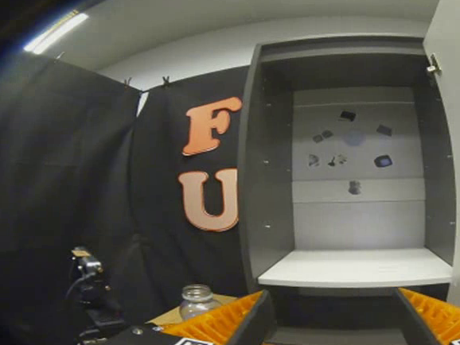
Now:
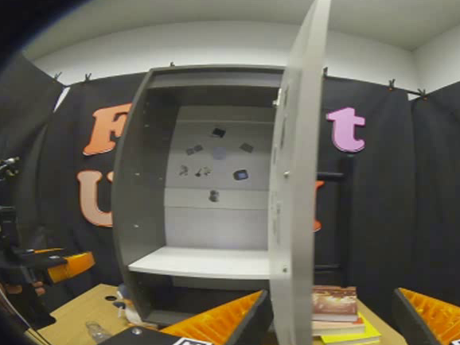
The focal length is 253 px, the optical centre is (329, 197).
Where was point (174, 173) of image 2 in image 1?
[302, 164]
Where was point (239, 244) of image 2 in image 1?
[387, 243]
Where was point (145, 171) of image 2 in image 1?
[274, 159]
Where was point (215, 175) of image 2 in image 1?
[352, 163]
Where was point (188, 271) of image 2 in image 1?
[344, 280]
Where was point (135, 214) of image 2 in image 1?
[266, 212]
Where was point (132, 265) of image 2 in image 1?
[262, 276]
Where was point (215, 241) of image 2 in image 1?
[358, 240]
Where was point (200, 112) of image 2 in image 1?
[321, 95]
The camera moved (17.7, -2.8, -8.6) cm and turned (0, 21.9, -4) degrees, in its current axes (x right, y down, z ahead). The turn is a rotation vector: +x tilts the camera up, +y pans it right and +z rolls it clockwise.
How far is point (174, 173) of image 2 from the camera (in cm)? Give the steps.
In image 1: (302, 164)
Lens distortion: too large to triangulate
Depth ≈ 71.2 cm
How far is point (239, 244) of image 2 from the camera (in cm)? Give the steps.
In image 1: (387, 243)
Lens distortion: too large to triangulate
Depth ≈ 76.5 cm
